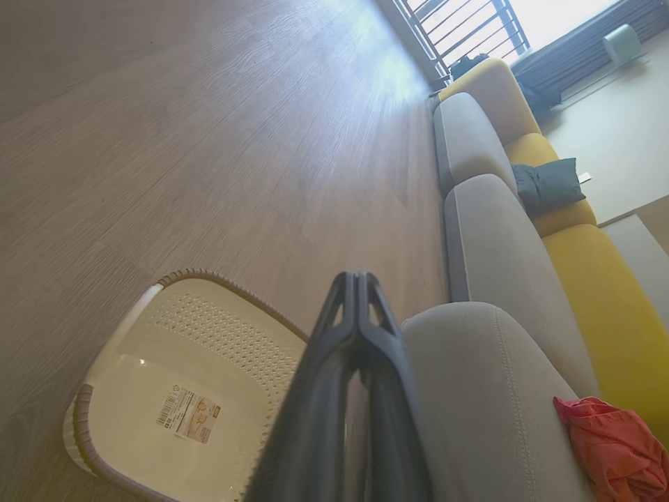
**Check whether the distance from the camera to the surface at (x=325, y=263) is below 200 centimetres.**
Yes

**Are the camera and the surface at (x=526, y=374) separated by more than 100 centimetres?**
No

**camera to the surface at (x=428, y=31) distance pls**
316.6 centimetres

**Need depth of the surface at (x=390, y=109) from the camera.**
184.0 centimetres

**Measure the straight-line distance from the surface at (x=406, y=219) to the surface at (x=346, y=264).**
54.2 centimetres

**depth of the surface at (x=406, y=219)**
137.4 centimetres

